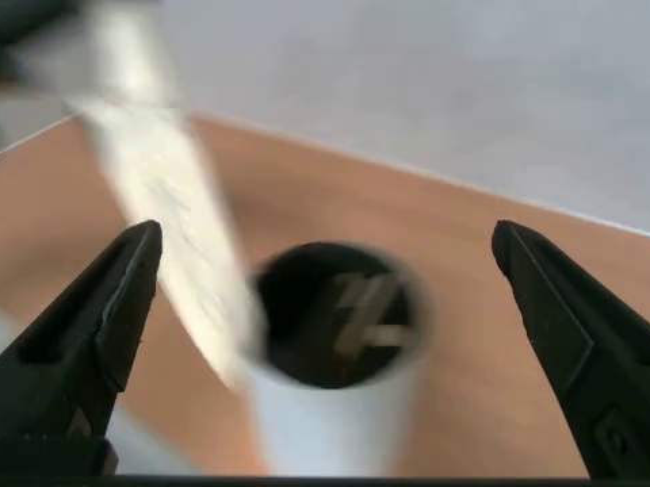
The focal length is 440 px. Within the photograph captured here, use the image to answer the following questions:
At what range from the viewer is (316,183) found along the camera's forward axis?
822mm

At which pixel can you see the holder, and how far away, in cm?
(337,355), 33.2 cm

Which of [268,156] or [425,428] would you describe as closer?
[425,428]

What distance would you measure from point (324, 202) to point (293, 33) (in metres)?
0.299

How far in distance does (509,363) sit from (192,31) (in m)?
0.825

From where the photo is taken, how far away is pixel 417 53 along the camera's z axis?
0.681 m

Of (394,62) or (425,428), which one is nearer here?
(425,428)

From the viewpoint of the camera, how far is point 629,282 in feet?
1.996

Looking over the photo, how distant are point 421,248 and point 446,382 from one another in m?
0.226

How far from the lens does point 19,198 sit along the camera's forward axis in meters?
0.851

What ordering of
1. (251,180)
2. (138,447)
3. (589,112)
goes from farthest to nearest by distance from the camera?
(251,180), (589,112), (138,447)

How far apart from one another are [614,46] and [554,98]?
0.286ft

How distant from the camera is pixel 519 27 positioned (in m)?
0.592

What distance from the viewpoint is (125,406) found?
493mm

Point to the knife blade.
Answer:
[171,215]

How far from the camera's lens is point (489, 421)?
47.0 cm

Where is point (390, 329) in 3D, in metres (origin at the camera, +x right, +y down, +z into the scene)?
(0.051, 0.067, 0.350)

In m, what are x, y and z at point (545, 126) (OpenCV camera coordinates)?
(0.314, -0.167, 0.653)

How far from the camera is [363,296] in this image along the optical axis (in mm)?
372
